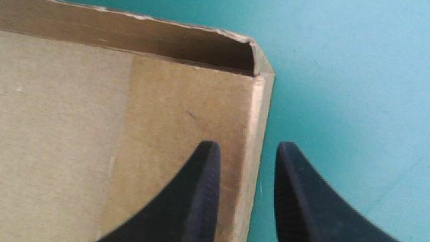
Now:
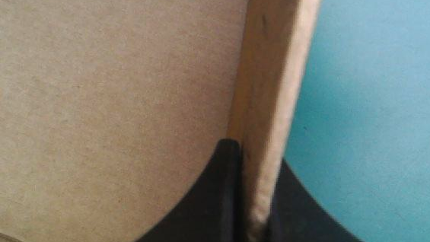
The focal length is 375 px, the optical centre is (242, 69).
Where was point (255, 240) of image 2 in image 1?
on the gripper
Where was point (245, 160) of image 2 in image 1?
on the gripper
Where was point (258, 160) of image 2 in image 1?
on the gripper
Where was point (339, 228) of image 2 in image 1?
on the gripper
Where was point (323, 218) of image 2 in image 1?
on the gripper
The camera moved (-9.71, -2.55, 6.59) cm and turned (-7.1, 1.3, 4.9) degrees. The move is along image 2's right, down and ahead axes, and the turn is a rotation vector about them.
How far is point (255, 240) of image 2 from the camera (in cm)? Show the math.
Same point in image 1: it moves with the camera, so can't triangulate
Depth ~ 8.7 cm
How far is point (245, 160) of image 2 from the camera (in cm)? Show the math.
Same point in image 1: it moves with the camera, so can't triangulate
Depth ~ 10.2 cm
